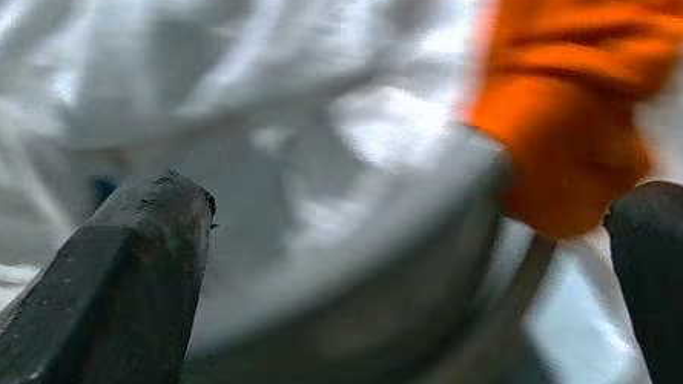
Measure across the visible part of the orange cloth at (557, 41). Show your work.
Physical size ≈ 5.2 cm
Edge pixels: (489, 31), (676, 61)
Apparent size = sqrt((676 - 489)^2 + (61 - 31)^2) = 189 px
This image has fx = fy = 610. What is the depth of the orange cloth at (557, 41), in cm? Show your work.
Depth = focal length * physical size / apparent size = 610 * 5.2 / 189 = 16.8 cm
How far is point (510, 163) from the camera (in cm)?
15.5
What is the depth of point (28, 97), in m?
0.176
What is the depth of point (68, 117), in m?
0.179
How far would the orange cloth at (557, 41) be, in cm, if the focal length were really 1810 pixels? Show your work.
Depth = focal length * physical size / apparent size = 1810 * 5.2 / 189 = 49.8 cm
